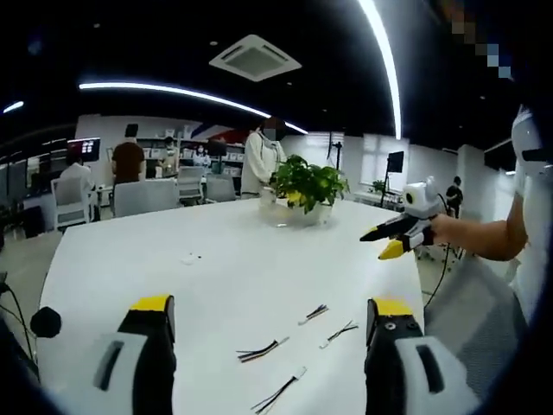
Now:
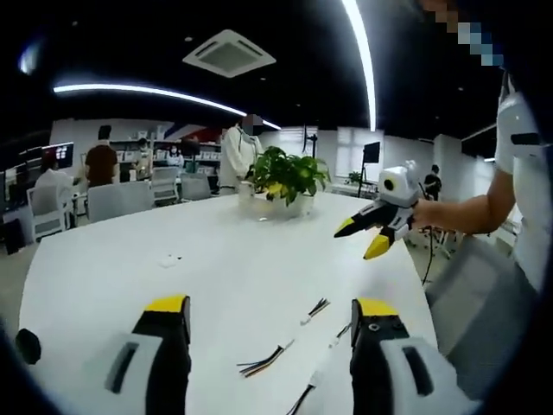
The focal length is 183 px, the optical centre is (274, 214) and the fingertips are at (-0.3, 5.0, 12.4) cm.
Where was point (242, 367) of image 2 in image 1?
[240, 354]
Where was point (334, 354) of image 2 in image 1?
[323, 353]
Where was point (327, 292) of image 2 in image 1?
[330, 299]
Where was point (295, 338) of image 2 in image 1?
[290, 335]
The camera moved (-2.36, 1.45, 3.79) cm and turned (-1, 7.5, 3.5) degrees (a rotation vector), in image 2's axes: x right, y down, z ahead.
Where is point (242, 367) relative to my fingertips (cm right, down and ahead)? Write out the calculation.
In image 1: (240, 354)
Lens distortion: too large to triangulate
Depth ≈ 16.2 cm
Right of the camera ≈ -3.9 cm
Down from the camera ≈ 18.8 cm
From the fingertips = (right, down, depth) - fingertips = (-3.9, 18.8, 16.2) - (-0.3, 5.0, 12.4) = (-3.6, 13.8, 3.8) cm
Would the fingertips close on that exact spot? no
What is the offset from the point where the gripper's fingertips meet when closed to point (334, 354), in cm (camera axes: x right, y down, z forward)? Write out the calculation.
In image 1: (323, 353)
Lens distortion: large, but it has little effect on this depth
Without the rotation = (323, 353) rotated by (1, -7.5, -3.5) degrees = (305, 342)
Disparity in x = 305 - 334 = -29 px
Pixels from centre = 305 - 274 = 31 px
Depth = (focal length × move right - pixels from centre × move ahead) / disparity = (183 × (-2.36) - 31 × 3.79) / (-29) = (-431.88 - 117.49) / (-29) = -549.37 / (-29) = 18.9 cm
Right of the camera ≈ 8.5 cm
Down from the camera ≈ 19.5 cm
From the fingertips = (right, down, depth) - fingertips = (8.5, 19.5, 18.9) - (-0.3, 5.0, 12.4) = (8.8, 14.5, 6.5) cm
Would the fingertips close on that exact spot? no
